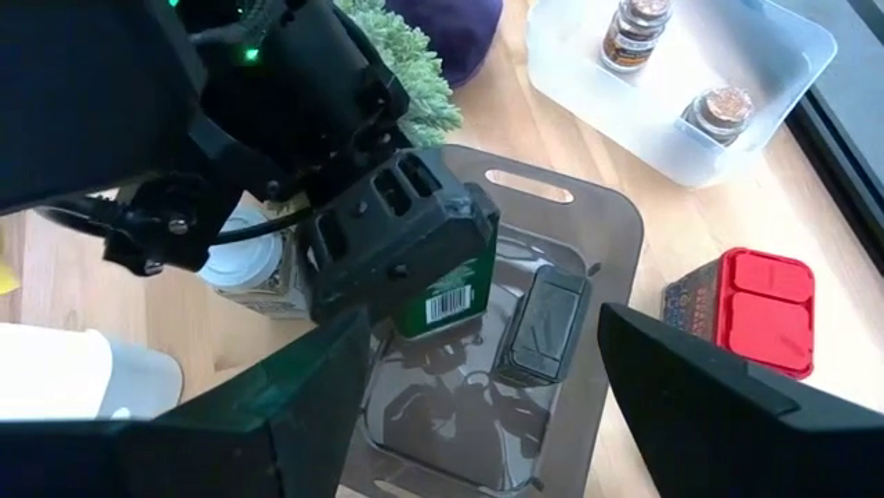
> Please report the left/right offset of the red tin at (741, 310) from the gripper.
150 mm right
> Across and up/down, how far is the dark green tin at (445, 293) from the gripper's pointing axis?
9 mm left, then 53 mm down
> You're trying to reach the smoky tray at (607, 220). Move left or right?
right
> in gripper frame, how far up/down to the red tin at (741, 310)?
58 mm down
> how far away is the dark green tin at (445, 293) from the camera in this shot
roughly 246 mm
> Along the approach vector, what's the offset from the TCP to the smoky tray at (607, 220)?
roughly 168 mm
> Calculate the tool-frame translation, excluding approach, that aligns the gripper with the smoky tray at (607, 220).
91 mm right, then 23 mm down
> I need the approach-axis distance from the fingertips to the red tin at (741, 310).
roughly 116 mm
